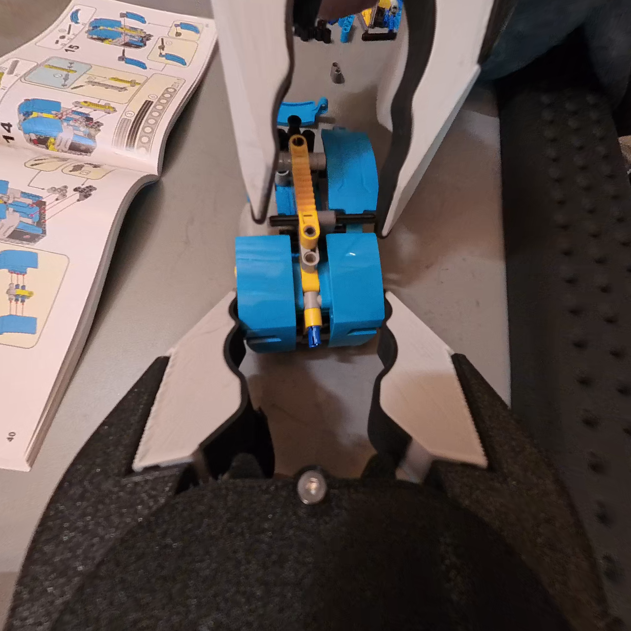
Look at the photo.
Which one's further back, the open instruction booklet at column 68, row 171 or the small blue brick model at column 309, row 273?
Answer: open instruction booklet
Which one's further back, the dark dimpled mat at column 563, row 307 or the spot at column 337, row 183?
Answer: dark dimpled mat at column 563, row 307
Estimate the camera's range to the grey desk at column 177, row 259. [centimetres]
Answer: 16.9
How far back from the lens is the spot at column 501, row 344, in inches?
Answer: 6.8
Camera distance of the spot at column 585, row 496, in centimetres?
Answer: 12.9
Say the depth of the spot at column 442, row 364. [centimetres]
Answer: 8.6
